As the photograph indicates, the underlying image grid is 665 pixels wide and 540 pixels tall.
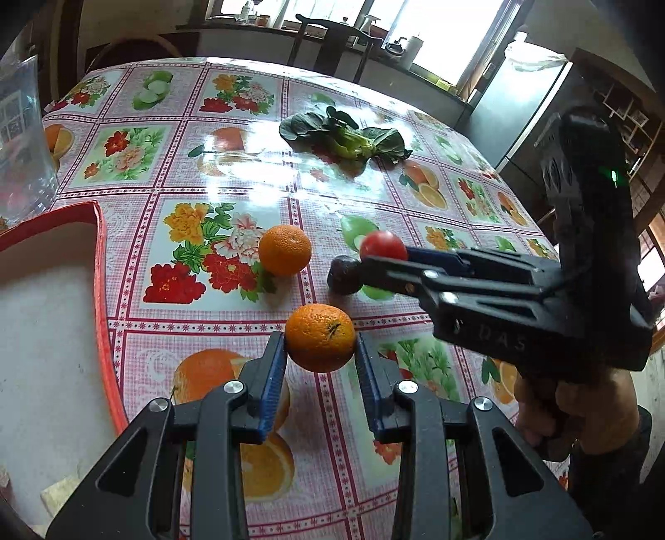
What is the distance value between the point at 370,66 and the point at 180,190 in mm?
1458

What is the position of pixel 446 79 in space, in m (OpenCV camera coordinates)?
(0.861, -1.312, 1.214)

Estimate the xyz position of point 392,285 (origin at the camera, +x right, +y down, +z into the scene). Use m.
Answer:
(0.040, 0.007, 0.138)

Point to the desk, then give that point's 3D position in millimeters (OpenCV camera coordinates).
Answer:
(232,175), at (-80, -90, 215)

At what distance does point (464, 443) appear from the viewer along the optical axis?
0.198ft

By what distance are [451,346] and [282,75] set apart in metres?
0.42

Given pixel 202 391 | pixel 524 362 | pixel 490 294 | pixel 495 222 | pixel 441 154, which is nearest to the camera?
pixel 524 362

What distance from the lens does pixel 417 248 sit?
0.17m

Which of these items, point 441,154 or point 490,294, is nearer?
point 490,294

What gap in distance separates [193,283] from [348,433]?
13.3cm

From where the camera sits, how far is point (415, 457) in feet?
0.16

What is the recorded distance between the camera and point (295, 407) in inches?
5.09

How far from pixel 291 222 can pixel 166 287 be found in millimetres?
110

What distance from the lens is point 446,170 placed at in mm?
358

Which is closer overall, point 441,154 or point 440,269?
point 440,269

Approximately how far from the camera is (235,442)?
0.07m

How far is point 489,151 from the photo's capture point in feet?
3.82

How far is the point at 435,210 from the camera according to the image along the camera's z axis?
29.4 centimetres
